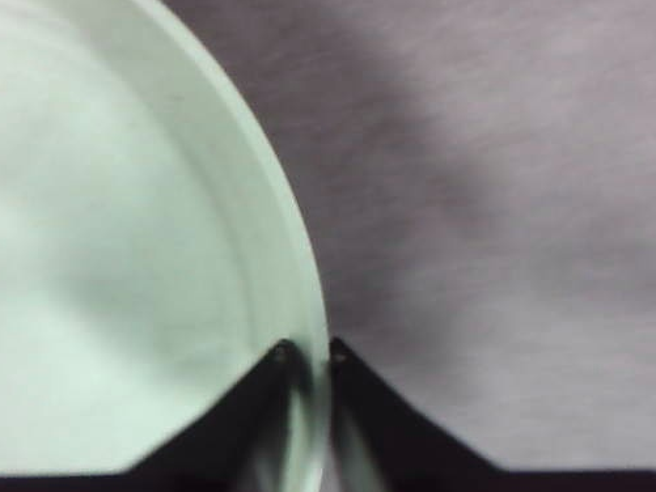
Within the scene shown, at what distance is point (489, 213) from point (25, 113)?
0.383ft

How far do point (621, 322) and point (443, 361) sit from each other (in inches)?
1.69

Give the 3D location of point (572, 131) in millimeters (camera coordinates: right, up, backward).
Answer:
(57, 27, -141)

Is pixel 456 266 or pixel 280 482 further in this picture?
pixel 456 266

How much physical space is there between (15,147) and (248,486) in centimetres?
11.0

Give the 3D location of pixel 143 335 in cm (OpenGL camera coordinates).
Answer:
(-4.8, -2.3, -15.3)

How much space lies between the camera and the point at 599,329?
14.6cm

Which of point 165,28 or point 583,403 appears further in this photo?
point 583,403

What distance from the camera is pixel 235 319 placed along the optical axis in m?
0.147

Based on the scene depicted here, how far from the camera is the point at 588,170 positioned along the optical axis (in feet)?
0.465

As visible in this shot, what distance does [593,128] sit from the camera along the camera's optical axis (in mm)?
140

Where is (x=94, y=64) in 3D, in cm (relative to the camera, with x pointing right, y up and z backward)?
(-5.5, 4.3, -13.9)

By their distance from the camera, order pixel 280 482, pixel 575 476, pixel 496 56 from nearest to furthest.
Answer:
pixel 575 476
pixel 280 482
pixel 496 56

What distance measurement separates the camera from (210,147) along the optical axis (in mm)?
137

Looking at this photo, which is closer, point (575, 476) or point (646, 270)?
point (575, 476)

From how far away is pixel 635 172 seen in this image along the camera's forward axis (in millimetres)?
141

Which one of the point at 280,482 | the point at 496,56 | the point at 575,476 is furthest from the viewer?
the point at 496,56

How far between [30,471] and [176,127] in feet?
0.332

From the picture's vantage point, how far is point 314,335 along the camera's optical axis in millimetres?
125

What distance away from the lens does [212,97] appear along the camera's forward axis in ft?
0.427

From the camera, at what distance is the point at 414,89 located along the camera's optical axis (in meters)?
0.142

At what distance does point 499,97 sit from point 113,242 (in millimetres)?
101

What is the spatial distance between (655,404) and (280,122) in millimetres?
114
